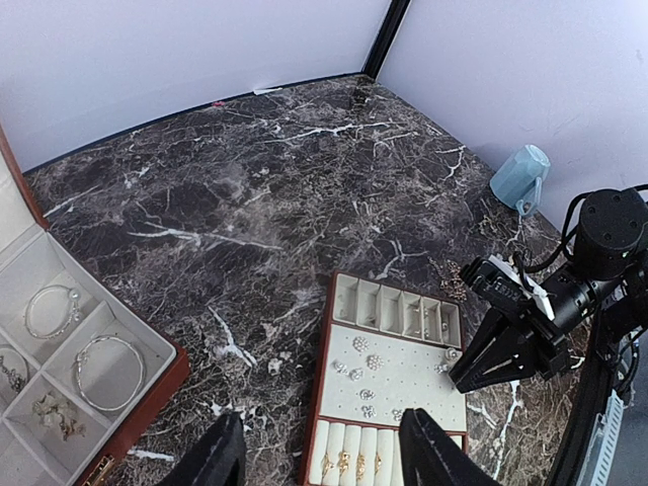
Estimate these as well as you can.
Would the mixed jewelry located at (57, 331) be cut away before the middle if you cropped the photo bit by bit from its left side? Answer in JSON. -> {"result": "yes"}
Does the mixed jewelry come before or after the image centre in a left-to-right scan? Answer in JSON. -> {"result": "before"}
